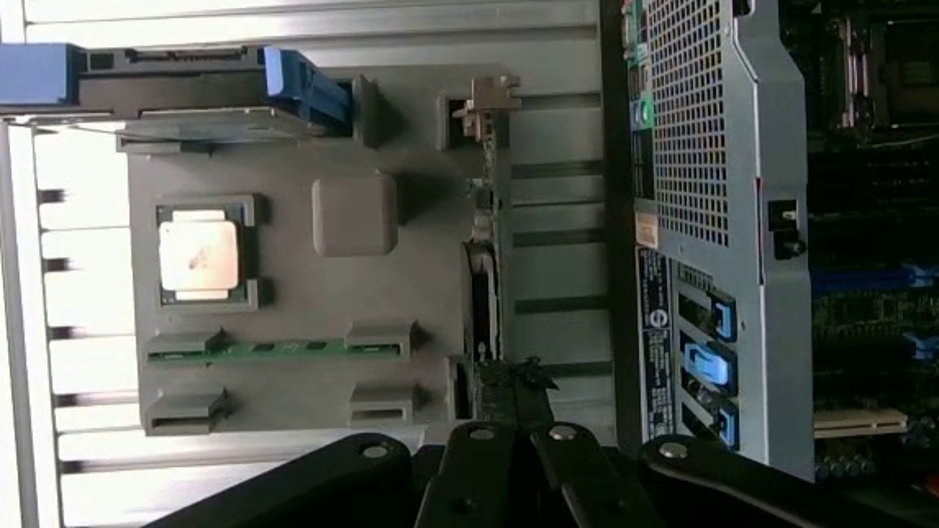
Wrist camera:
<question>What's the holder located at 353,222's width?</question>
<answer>approx. 3.0 cm</answer>
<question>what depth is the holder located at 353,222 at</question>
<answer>approx. 23.2 cm</answer>
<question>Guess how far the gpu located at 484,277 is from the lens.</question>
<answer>approx. 29.8 cm</answer>
